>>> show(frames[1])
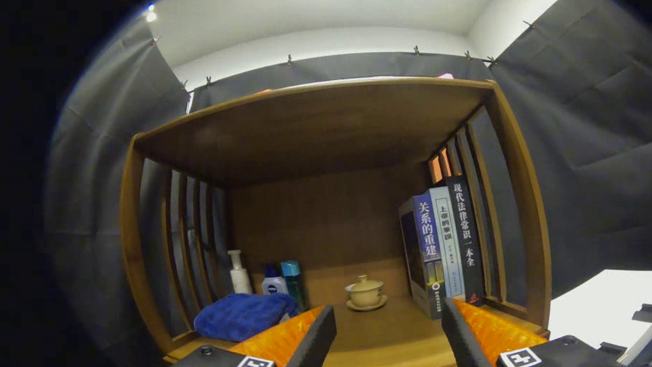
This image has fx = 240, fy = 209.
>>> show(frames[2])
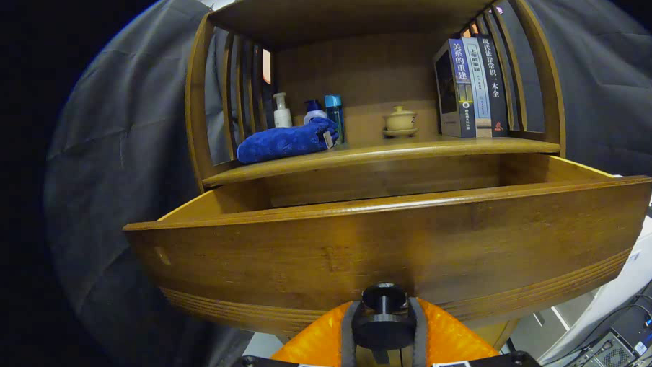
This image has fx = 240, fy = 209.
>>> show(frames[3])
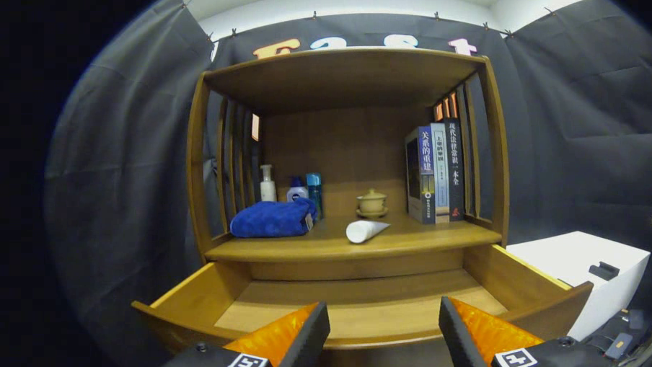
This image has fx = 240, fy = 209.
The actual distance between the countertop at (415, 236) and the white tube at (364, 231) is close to 96 mm.
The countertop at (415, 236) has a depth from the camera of 388 mm.
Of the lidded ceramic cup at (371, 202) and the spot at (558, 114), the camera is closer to the lidded ceramic cup at (371, 202).
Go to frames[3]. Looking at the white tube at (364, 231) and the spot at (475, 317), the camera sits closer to the spot at (475, 317).
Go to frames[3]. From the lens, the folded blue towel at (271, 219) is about 483 mm away.
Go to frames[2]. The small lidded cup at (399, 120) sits 507 mm from the camera.
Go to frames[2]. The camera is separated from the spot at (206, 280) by 171 mm.
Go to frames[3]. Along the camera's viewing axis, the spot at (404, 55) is 365 mm out.
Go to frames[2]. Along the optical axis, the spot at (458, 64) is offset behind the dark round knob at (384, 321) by 250 mm.
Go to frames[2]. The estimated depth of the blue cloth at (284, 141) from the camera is 415 mm.
